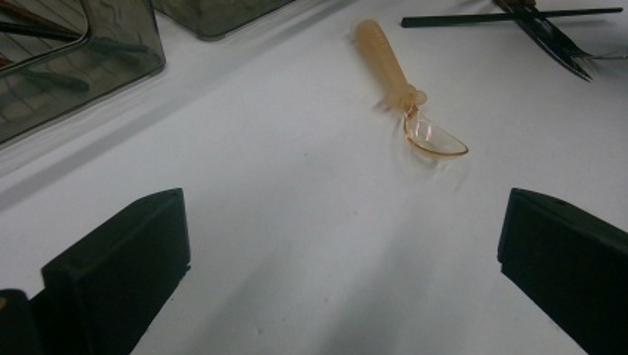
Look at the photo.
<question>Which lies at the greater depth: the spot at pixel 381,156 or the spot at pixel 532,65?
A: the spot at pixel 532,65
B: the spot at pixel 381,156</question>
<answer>A</answer>
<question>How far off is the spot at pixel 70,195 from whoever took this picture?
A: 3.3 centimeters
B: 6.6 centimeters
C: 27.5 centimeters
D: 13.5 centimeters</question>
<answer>D</answer>
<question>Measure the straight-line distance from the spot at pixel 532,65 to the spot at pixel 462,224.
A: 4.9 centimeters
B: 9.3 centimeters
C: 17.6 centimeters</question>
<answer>C</answer>
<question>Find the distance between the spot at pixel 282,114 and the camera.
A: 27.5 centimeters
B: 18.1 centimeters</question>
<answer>B</answer>
